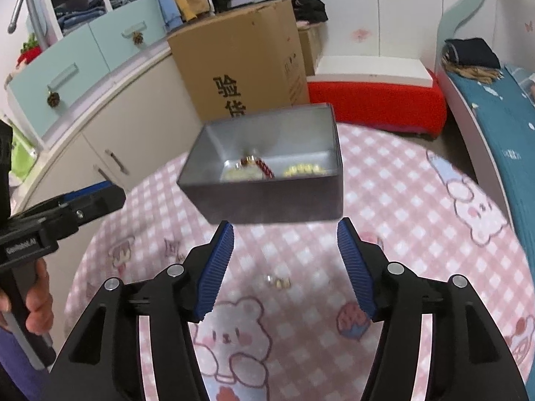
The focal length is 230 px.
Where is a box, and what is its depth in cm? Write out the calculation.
Pixel: (286, 137)
Edge pixels: (255, 114), (263, 223)
Apparent size = √((263 - 255)² + (223 - 114)²) = 109 px
True size ≈ 11.5 cm
Depth = focal length × true size / apparent size = 230 × 11.5 / 109 = 24.3 cm
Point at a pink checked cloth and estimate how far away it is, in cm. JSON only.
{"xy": [302, 342], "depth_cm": 14.0}
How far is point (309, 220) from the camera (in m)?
0.211
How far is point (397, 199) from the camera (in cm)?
20.8
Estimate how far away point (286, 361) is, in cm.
13.1
